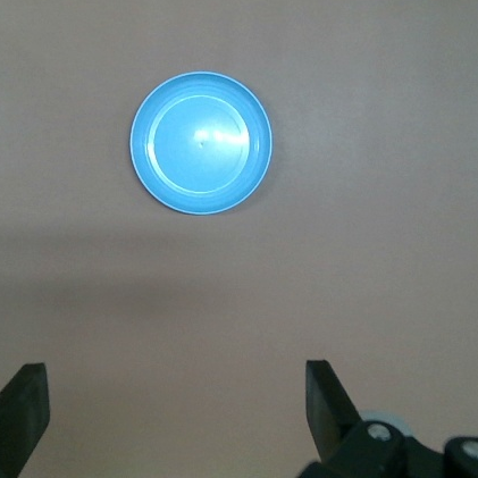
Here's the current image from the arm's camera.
Operator: how wide would u say the blue plate at x=200, y=131 is
Robot: About 19.7 centimeters
Operator: From the camera, how far is the blue plate at x=200, y=131?
Robot: About 63.3 centimeters
